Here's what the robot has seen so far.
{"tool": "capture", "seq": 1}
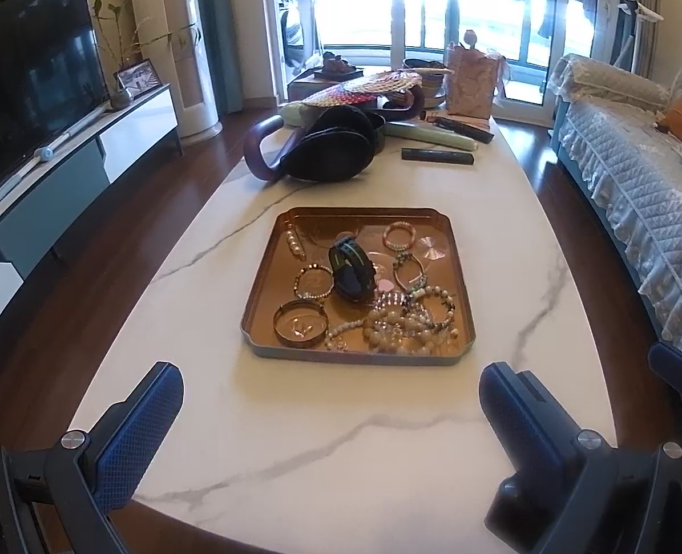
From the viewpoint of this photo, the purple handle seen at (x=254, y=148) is 54.7 cm away.
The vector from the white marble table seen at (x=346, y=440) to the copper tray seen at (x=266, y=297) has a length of 20.0 cm.
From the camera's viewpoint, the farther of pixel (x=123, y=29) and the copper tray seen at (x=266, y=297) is pixel (x=123, y=29).
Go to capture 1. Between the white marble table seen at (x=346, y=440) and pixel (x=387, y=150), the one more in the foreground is the white marble table seen at (x=346, y=440).
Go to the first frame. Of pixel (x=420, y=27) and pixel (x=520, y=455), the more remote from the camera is pixel (x=420, y=27).
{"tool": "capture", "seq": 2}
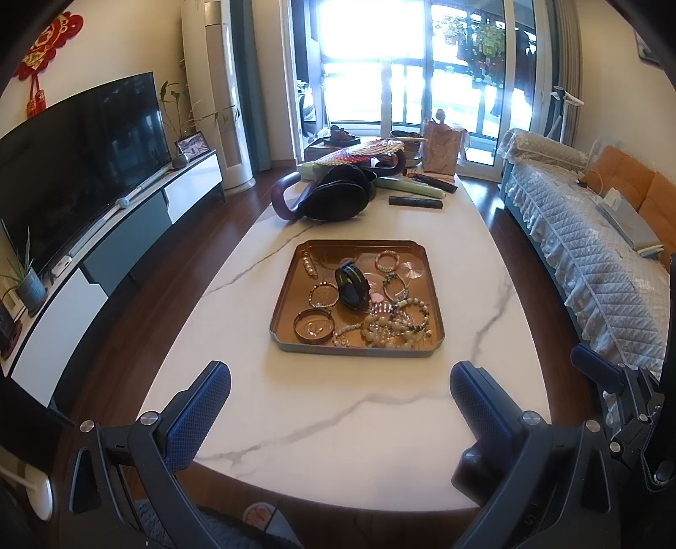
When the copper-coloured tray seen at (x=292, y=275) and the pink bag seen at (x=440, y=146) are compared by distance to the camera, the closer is the copper-coloured tray.
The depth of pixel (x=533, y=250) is 115.8 cm.
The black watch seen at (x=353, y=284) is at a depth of 38.1 cm.
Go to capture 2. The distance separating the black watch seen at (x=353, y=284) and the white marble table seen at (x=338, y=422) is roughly 19.5 cm.
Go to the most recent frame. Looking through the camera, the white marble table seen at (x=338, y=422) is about 28.1 cm away.
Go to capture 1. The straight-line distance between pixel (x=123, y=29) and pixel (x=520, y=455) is 196.8 cm.
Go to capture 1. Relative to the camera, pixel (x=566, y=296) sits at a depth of 40.3 cm.
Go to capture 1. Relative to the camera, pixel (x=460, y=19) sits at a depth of 167.3 cm.
